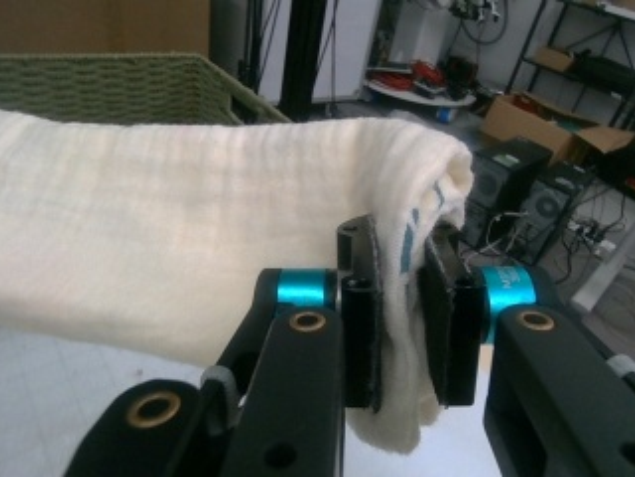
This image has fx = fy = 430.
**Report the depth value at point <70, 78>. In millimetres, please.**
roughly 510 mm

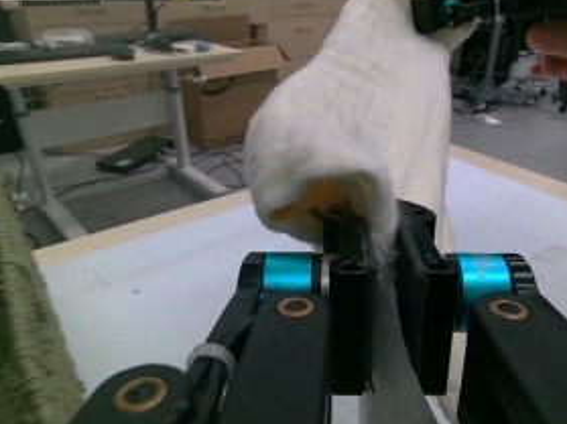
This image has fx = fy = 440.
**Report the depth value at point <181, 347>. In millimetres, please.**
roughly 355 mm

